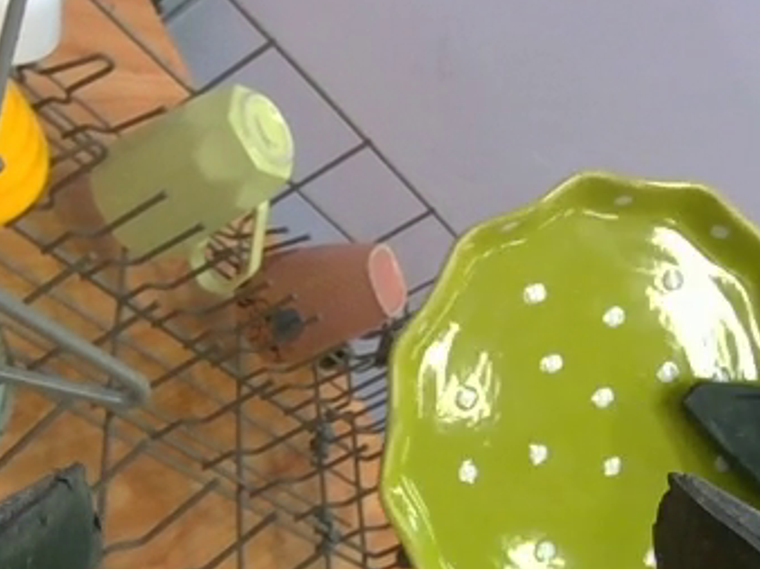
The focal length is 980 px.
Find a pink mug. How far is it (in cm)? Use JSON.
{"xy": [322, 297], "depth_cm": 66.6}
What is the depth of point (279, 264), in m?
0.68
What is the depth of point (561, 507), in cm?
38.0
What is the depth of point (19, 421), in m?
0.53
